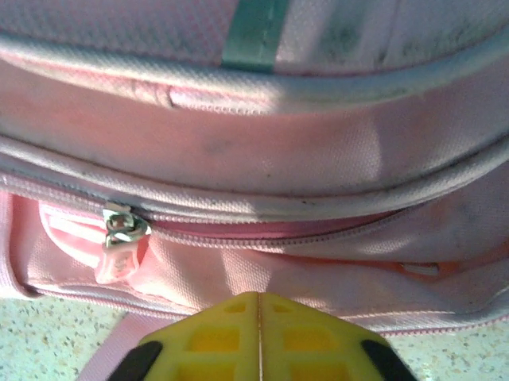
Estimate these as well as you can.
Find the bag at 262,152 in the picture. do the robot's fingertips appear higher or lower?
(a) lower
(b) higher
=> a
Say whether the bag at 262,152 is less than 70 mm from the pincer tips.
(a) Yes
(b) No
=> a
